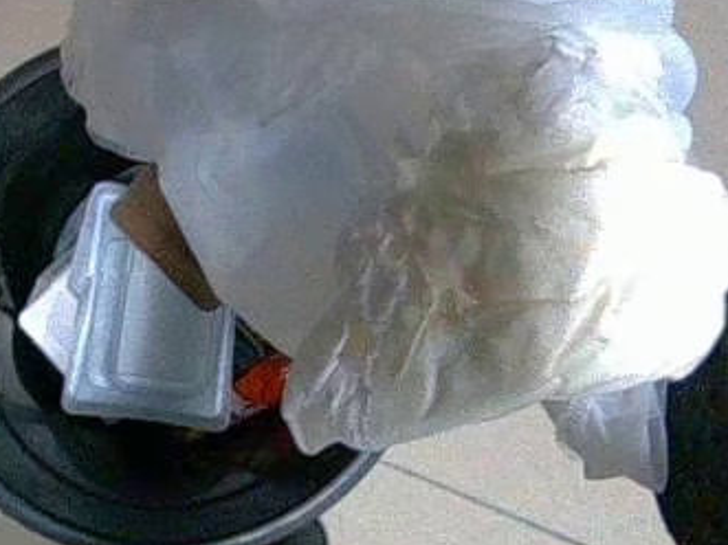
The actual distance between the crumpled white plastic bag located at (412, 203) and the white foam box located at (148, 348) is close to 49.3 centimeters.
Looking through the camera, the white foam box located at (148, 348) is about 54.3 centimeters away.
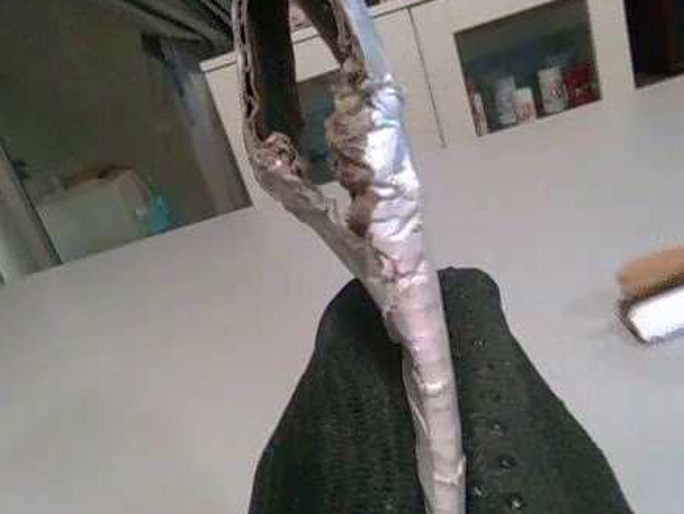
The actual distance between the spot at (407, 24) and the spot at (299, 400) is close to 106.2 centimeters.
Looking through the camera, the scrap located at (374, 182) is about 6.9 centimeters away.
